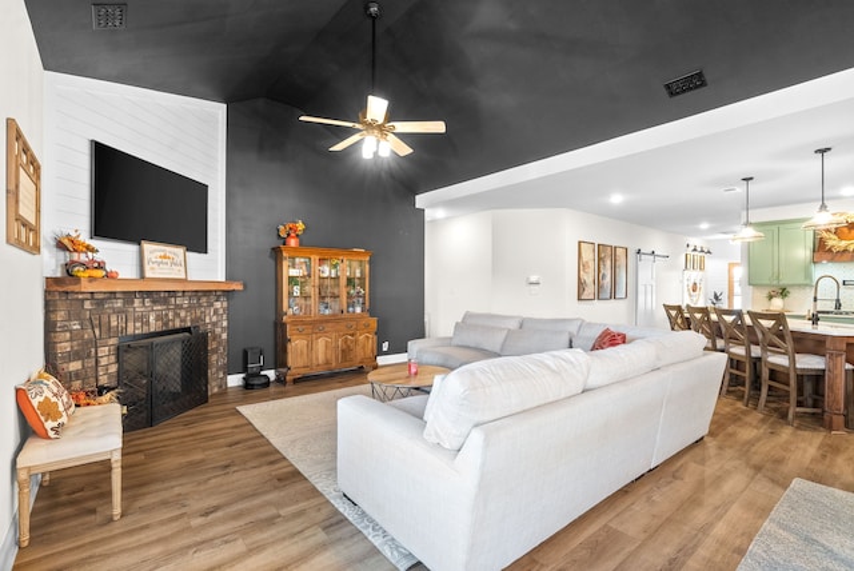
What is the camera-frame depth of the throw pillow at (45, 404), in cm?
214.1
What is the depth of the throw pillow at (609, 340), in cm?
362.1
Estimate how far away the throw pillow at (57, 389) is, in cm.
241.2
